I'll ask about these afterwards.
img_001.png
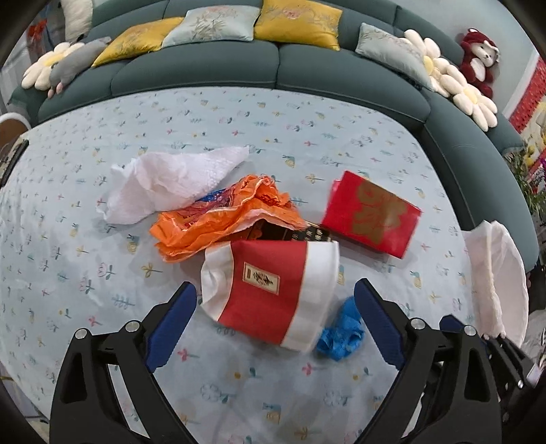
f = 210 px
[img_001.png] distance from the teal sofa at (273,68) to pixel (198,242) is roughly 73.2cm
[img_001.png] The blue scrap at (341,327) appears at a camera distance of 14.0cm.
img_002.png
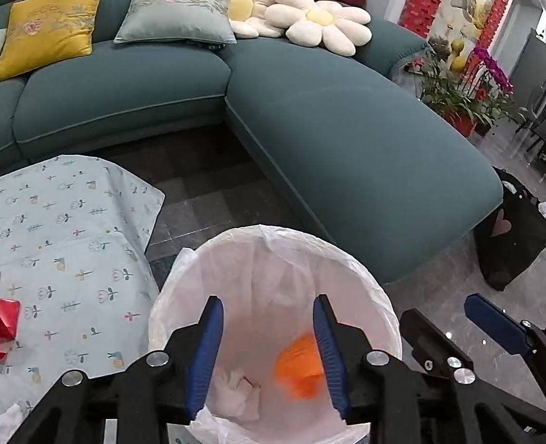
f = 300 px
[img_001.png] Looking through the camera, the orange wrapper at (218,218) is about 12.6cm away.
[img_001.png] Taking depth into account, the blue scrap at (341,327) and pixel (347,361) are 3.6cm apart.
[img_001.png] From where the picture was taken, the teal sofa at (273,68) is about 60.3cm away.
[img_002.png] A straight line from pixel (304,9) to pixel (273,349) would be 140.5cm long.
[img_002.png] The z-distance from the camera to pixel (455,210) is 61.7cm.
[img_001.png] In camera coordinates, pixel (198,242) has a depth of 12.8cm.
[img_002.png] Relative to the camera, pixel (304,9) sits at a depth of 113.7cm.
